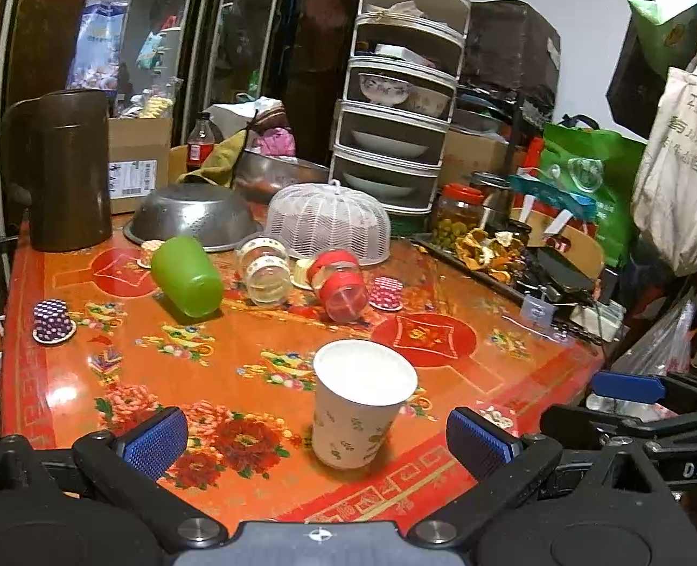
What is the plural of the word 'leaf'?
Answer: The plural of 'leaf' is 'leaves'.
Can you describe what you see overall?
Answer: I see a cluttered indoor table with a patterned paper cup standing near my gripper. Behind it are a green cup on its side, some small jars, a metal bowl and a white mesh dome. Stacked drawers, a cardboard box and various bags fill the background.
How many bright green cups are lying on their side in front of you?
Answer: There is one bright green cup lying on its side.
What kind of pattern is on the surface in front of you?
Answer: It has a colourful pattern of flowers on an orange-red background.
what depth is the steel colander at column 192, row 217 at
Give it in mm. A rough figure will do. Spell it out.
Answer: five hundred eighty-nine millimetres
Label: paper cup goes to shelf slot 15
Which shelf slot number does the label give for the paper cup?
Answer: The label gives shelf slot 15.
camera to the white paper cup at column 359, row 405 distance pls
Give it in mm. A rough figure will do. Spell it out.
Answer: two hundred thirty-two millimetres
